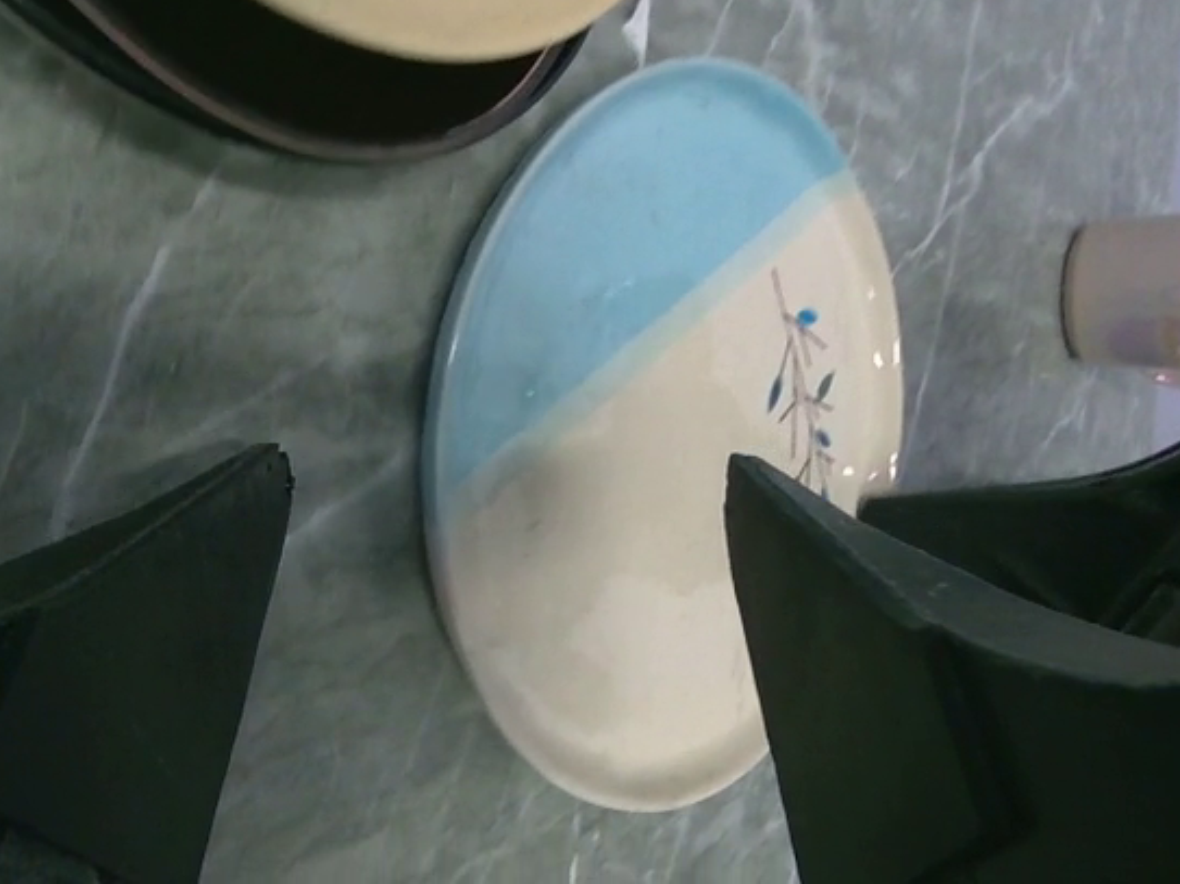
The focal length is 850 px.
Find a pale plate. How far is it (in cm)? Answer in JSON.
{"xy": [670, 307], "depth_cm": 23.7}
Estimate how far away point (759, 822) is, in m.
0.291
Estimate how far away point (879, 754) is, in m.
0.083
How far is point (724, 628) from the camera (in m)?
0.262
